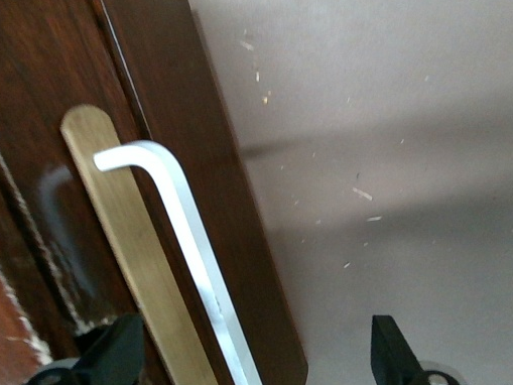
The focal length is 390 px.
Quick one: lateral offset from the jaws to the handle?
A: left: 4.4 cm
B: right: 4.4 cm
A
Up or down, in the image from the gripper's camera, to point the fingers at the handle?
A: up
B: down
A
